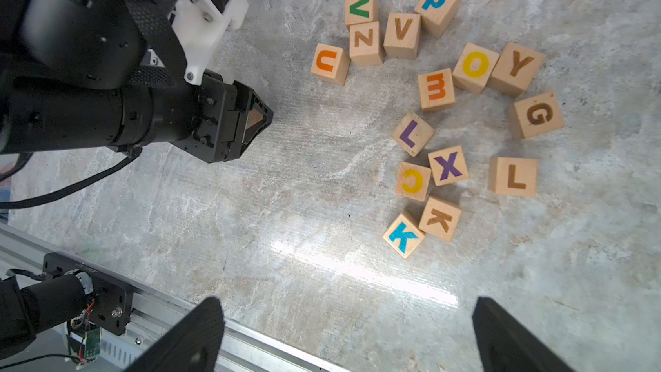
Break down the path from the hand to the loose letter blocks at <436, 89> into its three gripper-frame parts.
1) right by 0.074 m, down by 0.035 m and forward by 0.180 m
2) left by 0.074 m, down by 0.035 m and forward by 0.180 m
3) left by 0.074 m, up by 0.035 m and forward by 0.180 m
4) right by 0.074 m, up by 0.035 m and forward by 0.180 m
4
